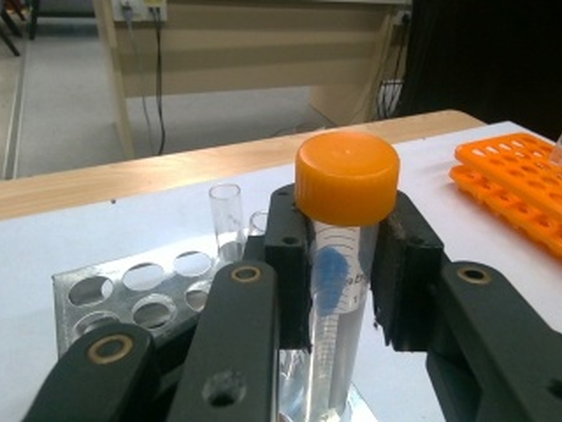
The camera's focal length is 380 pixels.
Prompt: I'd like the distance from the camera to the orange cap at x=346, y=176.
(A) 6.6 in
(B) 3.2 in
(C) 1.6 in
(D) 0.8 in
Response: B

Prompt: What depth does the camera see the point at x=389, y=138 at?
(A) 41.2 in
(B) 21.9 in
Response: B

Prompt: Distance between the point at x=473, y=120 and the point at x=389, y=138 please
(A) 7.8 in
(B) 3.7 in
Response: A

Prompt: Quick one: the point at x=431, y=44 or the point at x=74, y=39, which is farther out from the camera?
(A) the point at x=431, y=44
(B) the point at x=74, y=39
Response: B

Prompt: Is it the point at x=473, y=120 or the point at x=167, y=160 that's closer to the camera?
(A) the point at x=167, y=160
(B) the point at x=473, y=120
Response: A

